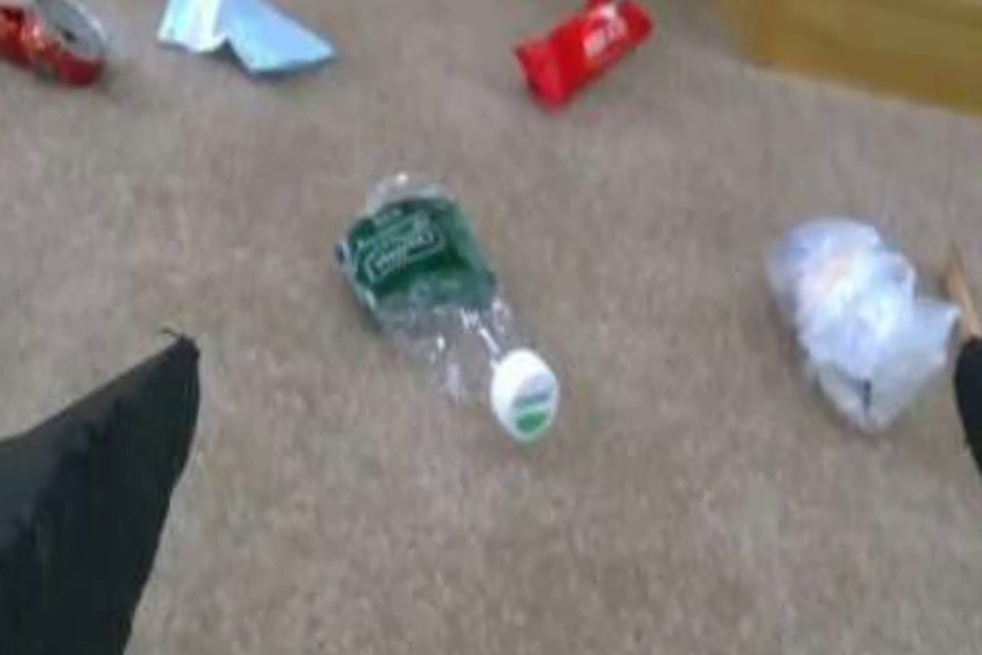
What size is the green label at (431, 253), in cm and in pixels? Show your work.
True span ≈ 8.0 cm
Endpoints: (339, 255), (482, 252)
Span in pixels = √((482 - 339)² + (255 - 252)²) = 143 px
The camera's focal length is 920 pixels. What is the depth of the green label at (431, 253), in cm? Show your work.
Depth = focal length · true span / span in pixels = 920 · 8.0 / 143 = 51.5 cm
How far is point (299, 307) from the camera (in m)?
0.51
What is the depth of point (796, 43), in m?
0.92
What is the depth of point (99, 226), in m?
0.52
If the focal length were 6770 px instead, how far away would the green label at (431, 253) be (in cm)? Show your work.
Depth = focal length · true span / span in pixels = 6770 · 8.0 / 143 = 378.7 cm
